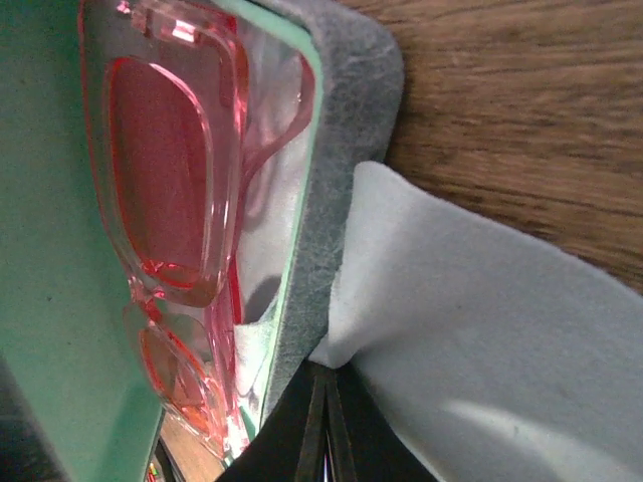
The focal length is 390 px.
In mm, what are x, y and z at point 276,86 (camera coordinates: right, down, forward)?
(-10, -34, 87)

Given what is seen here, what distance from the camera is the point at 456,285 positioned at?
0.06m

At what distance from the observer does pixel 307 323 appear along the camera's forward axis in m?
0.09

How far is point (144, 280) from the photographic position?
0.575 feet

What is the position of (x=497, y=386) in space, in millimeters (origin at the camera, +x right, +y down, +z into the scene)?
(29, 24, 63)

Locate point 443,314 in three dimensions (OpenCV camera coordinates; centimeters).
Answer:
(2.1, 1.2, 6.5)

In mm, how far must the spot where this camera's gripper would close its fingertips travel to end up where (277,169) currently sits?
54

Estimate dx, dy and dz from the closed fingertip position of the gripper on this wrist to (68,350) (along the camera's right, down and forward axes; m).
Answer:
(-0.098, 0.008, 0.055)

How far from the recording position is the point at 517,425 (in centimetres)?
6.3

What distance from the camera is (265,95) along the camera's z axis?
92mm

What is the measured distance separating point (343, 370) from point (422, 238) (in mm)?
38

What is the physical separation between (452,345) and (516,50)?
4.6 cm

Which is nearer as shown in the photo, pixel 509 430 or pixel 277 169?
pixel 509 430

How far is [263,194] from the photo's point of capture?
106 mm

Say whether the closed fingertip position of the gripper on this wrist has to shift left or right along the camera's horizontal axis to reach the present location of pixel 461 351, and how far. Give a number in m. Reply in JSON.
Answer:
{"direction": "right", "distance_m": 0.023}

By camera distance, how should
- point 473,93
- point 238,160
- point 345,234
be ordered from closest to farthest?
point 473,93 → point 345,234 → point 238,160

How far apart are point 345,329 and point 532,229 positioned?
4.2 centimetres

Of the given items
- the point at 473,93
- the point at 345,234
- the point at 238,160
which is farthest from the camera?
the point at 238,160

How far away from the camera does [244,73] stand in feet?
0.31

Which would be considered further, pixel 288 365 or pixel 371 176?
pixel 288 365

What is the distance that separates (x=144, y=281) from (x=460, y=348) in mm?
150

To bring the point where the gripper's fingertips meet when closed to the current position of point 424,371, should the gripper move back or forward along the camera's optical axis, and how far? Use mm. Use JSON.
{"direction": "back", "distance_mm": 22}

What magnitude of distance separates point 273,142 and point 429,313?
0.06 meters

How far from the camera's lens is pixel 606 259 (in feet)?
0.16

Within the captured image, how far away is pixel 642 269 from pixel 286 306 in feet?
0.19

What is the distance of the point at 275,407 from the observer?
2.70 inches
